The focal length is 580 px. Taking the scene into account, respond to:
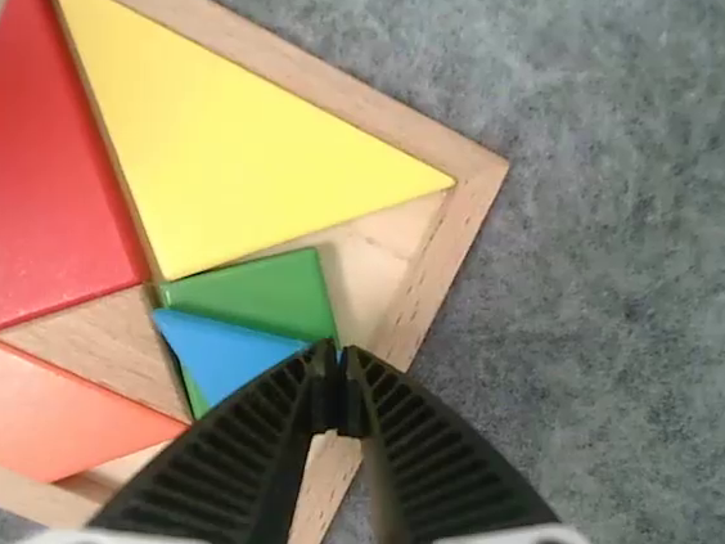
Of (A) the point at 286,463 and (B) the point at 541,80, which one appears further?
(B) the point at 541,80

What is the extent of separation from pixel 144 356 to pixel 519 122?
10.3 centimetres

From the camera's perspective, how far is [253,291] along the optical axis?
0.426 feet

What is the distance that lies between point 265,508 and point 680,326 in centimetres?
11.5

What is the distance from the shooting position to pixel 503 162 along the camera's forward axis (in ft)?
0.440

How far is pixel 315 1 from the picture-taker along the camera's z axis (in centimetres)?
13.3

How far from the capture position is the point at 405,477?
90 millimetres

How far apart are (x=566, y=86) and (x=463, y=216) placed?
41 millimetres

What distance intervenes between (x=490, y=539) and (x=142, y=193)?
9.9 cm

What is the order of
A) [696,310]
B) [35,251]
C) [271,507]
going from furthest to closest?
[696,310], [35,251], [271,507]

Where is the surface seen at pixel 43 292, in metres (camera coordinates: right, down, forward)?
(-0.070, 0.004, 0.128)

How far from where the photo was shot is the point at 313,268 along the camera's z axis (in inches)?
5.14

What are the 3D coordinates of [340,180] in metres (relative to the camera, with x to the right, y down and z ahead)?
(-0.005, -0.021, 0.131)

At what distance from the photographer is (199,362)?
0.418 ft

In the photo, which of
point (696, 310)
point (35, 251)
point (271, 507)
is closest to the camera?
point (271, 507)

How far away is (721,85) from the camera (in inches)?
5.60

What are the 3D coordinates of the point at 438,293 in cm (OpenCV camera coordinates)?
(1.8, 0.5, 13.6)

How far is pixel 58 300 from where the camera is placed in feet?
0.423

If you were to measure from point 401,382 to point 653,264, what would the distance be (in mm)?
78

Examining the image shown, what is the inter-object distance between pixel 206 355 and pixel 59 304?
3.5 cm

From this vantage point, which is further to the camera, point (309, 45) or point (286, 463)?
point (309, 45)

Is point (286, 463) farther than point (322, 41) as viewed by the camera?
No

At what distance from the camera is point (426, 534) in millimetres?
80
